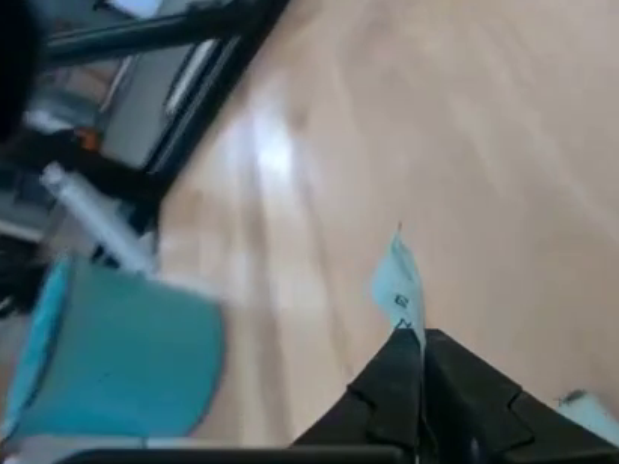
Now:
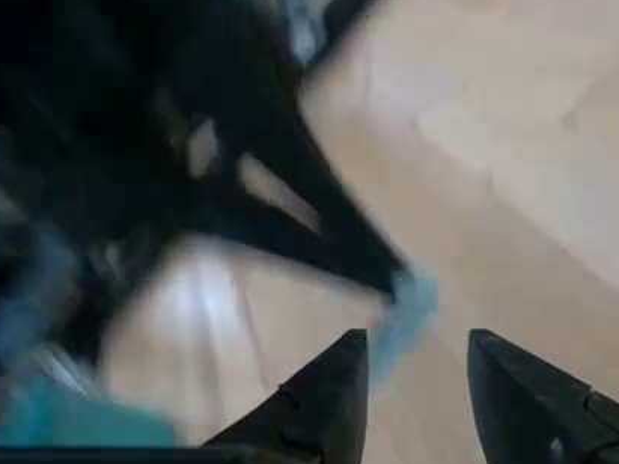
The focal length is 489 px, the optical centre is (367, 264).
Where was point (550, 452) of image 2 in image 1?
on the gripper
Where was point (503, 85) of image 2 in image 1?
out of view
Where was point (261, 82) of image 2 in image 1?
out of view
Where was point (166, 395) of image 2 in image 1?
[205, 264]
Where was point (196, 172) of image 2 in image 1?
out of view
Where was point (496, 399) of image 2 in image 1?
on the gripper
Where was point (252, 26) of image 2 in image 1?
moved
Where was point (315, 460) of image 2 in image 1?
on the gripper
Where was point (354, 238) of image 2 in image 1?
moved
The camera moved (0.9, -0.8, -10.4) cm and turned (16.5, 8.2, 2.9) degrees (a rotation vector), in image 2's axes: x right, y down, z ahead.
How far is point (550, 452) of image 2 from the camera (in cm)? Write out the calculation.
In image 1: it moves with the camera, so can't triangulate
Estimated depth ≈ 6.8 cm
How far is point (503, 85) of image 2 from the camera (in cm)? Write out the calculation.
In image 1: out of view, so can't triangulate
Estimated depth ≈ 30.5 cm
